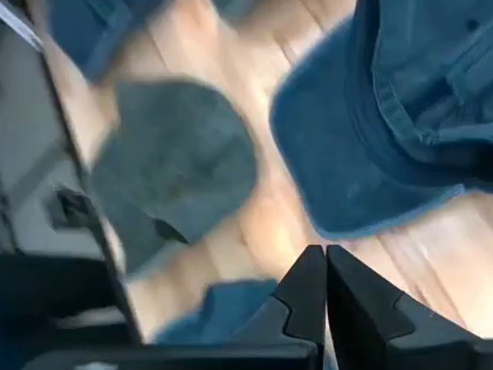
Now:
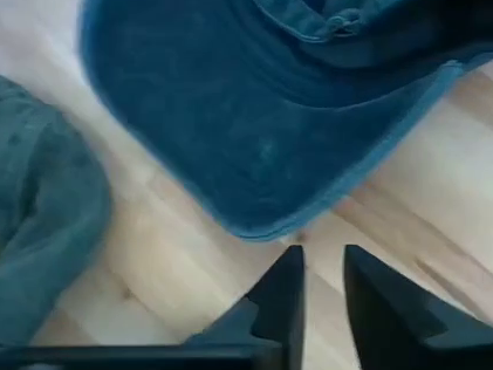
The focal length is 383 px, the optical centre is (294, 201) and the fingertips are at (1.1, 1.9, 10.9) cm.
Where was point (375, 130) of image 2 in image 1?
[413, 203]
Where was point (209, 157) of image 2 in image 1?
[318, 182]
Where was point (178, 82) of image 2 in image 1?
[319, 135]
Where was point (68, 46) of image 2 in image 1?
[263, 87]
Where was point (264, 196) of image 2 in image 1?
[340, 215]
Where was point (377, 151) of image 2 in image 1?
[408, 215]
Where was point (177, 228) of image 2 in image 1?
[285, 215]
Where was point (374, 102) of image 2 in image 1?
[420, 188]
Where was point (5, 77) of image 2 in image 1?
[222, 93]
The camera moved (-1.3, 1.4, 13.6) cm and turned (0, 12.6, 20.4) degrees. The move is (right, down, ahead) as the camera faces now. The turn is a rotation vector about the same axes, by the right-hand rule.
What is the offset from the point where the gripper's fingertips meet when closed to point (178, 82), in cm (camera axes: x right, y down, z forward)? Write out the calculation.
Match in image 1: (319, 135)
Lens distortion: small
With the camera's turn undone = (319, 135) rotated by (0, -12.6, -20.4) degrees = (211, 144)
Shift in y = 144 - 82 = 62 px
Pixels from centre = 144 - 201 = -57 px
Depth = (focal length * move down - pixels from centre * move ahead) / shift = (383 * 1.4 - (-57) * 13.6) / 62 = (536.2 - (-775.2)) / 62 = 1311.4 / 62 = 21.2 cm
Right of the camera = (x - centre x) * depth / focal length = (178 - 294) * 21.2 / 383 = -6.4 cm
Down from the camera = (y - centre y) * depth / focal length = (82 - 201) * 21.2 / 383 = -6.6 cm
From the fingertips = (right, down, depth) - fingertips = (-6.4, -6.6, 21.2) - (1.1, 1.9, 10.9) = (-7.5, -8.5, 10.3) cm
If I closed now, would that point be between the fingertips? no
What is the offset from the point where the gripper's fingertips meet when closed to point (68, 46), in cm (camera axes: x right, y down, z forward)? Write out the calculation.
Match in image 1: (263, 87)
Lens distortion: small
With the camera's turn undone = (263, 87) rotated by (0, -12.6, -20.4) degrees = (136, 115)
Shift in y = 115 - 46 = 69 px
Pixels from centre = 115 - 201 = -86 px
Depth = (focal length * move down - pixels from centre * move ahead) / shift = (383 * 1.4 - (-86) * 13.6) / 69 = (536.2 - (-1169.6)) / 69 = 1705.8 / 69 = 24.7 cm
Right of the camera: about -14.8 cm
Down from the camera: about -10.2 cm
From the fingertips = (right, down, depth) - fingertips = (-14.8, -10.2, 24.7) - (1.1, 1.9, 10.9) = (-15.9, -12.1, 13.8) cm
If I closed now, would that point be between the fingertips? no
